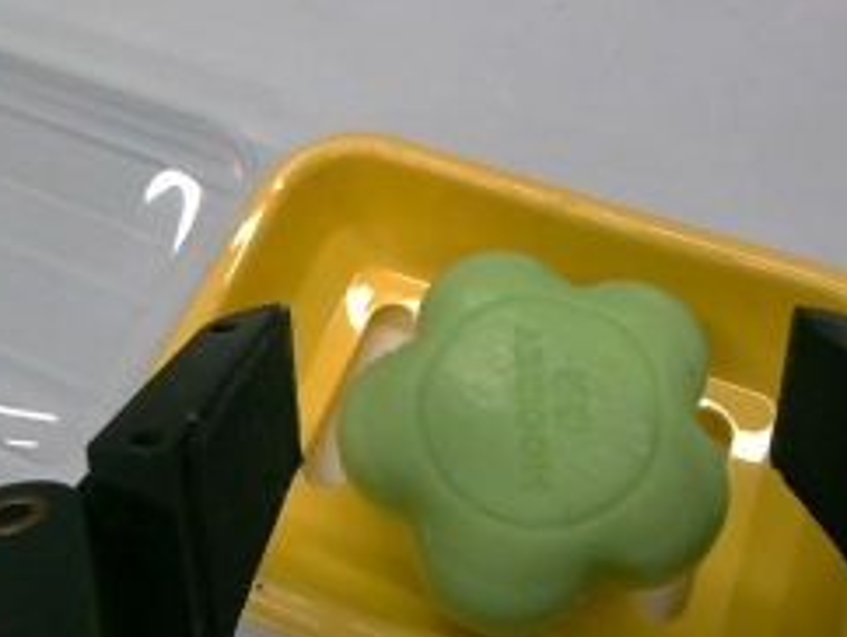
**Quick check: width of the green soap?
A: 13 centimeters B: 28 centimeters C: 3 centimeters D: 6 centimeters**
D

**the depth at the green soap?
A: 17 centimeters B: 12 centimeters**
B

